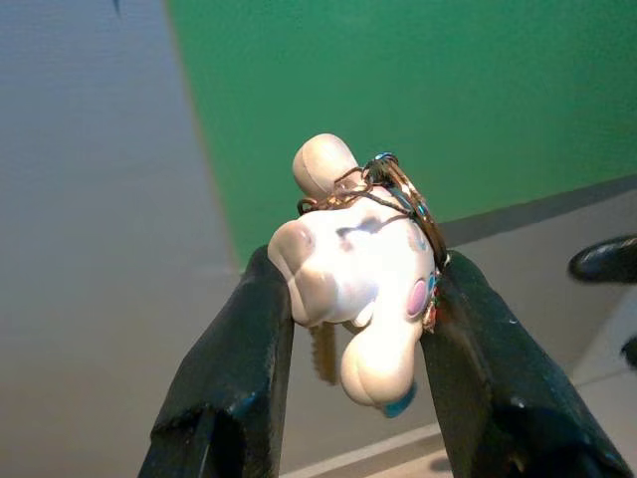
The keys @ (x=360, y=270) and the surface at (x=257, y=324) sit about 2.3 cm from each other.
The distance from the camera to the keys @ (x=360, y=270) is 8.0 cm.
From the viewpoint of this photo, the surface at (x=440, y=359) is 8.0 cm away.
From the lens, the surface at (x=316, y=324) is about 8.0 cm away.
